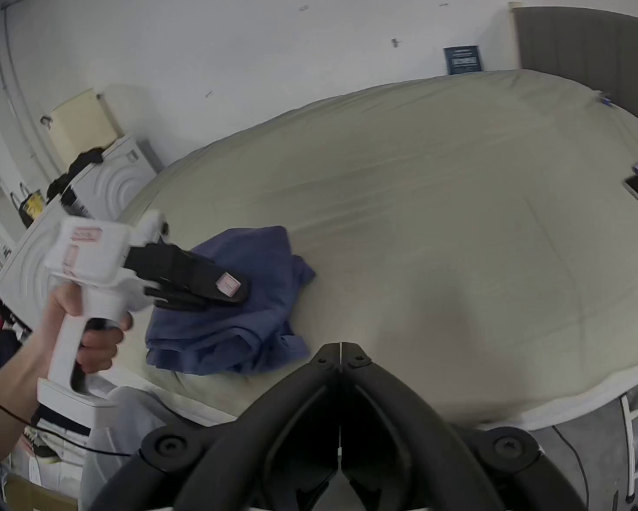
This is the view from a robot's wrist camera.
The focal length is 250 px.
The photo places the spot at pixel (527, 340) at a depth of 15.0 centimeters.
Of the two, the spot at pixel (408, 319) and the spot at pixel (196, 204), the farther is the spot at pixel (196, 204).
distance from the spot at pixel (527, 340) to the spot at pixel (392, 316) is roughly 12.6 centimeters
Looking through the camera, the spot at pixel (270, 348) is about 22.8 centimeters away.
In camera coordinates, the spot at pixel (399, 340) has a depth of 20.2 centimeters.
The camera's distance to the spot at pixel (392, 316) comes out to 21.8 centimeters.
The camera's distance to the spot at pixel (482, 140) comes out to 33.9 centimeters.
